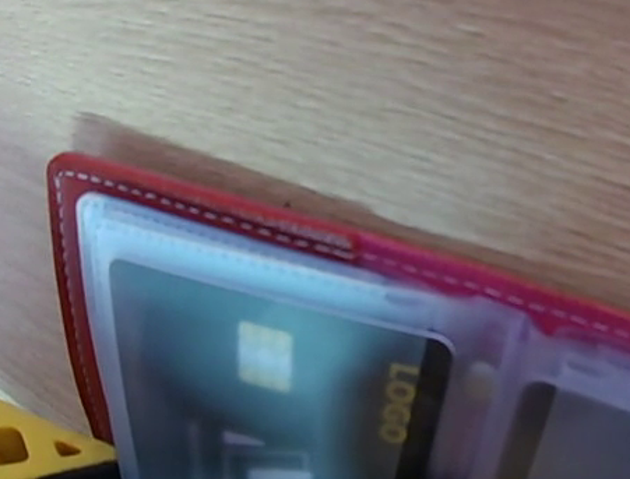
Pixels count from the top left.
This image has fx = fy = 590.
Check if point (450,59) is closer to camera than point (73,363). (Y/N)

Y

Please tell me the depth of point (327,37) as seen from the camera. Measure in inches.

Around 2.9 inches

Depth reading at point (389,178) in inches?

Around 3.0 inches

